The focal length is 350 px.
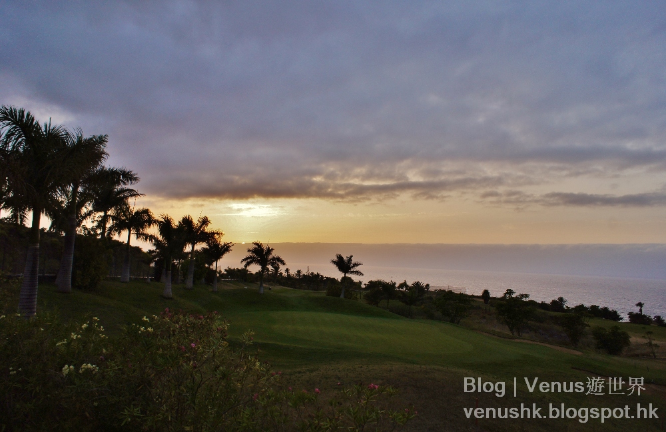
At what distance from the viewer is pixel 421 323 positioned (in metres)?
29.7

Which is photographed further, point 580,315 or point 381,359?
point 580,315

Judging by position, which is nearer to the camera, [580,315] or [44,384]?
[44,384]

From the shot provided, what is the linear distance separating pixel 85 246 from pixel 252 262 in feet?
72.3

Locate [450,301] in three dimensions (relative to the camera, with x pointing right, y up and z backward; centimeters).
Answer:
(1544, -1129, -4634)

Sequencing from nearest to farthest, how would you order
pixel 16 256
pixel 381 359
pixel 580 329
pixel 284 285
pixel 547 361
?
pixel 381 359
pixel 547 361
pixel 16 256
pixel 580 329
pixel 284 285

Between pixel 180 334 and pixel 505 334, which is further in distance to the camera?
pixel 505 334

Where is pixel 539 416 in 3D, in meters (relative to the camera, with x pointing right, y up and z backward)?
(5.33, -5.16, -9.09)

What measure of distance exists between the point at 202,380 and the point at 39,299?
19072mm

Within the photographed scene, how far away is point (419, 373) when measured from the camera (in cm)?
1073

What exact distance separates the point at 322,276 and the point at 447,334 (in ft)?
176

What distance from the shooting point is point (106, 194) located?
2903cm

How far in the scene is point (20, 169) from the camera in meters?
12.2

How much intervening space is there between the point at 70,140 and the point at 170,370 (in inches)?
614

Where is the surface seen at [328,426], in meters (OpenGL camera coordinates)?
(-0.04, -1.87, -3.13)

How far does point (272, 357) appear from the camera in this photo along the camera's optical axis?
14.6 meters

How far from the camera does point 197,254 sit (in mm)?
39219

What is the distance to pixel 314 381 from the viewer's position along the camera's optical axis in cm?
1005

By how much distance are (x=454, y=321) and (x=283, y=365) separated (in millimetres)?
37130

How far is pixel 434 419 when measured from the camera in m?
8.16

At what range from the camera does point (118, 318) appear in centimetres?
1797

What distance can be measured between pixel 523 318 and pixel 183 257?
4076 centimetres

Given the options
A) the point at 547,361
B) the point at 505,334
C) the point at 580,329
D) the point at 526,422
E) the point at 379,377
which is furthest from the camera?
the point at 580,329
